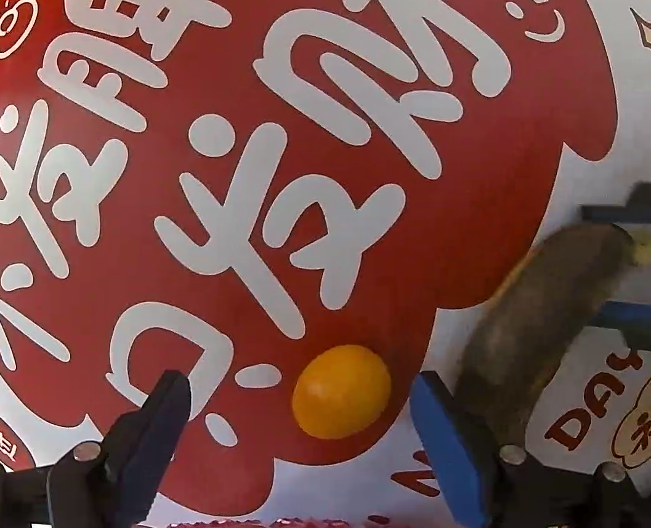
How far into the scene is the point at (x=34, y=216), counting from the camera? 5.0 in
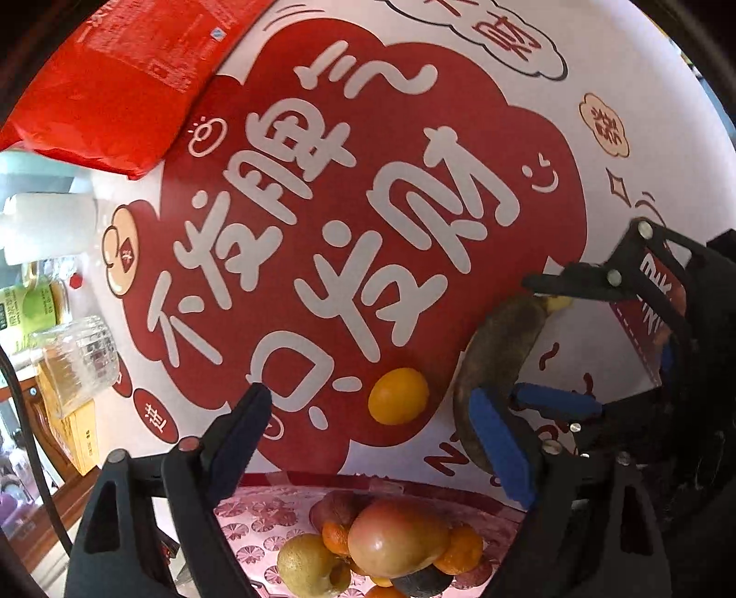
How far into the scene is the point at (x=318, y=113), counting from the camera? 5.6 in
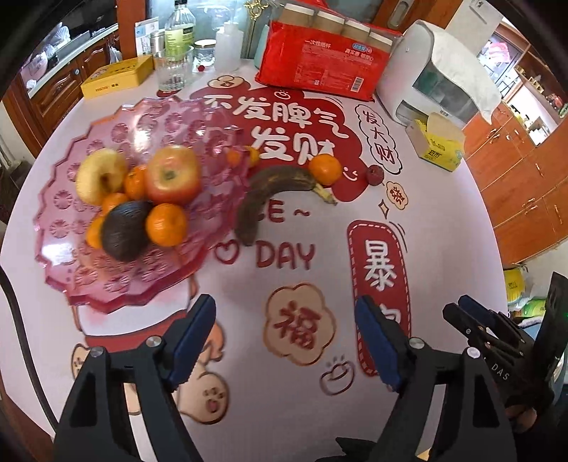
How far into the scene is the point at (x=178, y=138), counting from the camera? 9.7 in
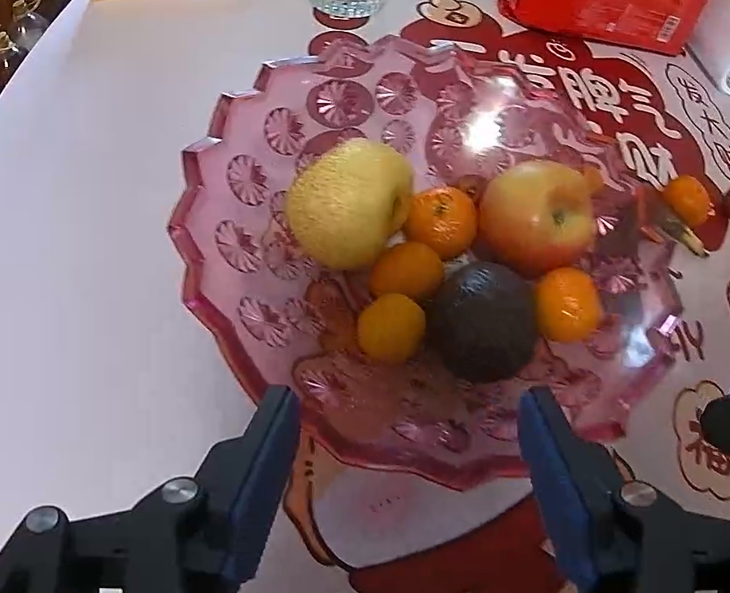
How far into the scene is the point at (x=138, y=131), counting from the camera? 12.6 in
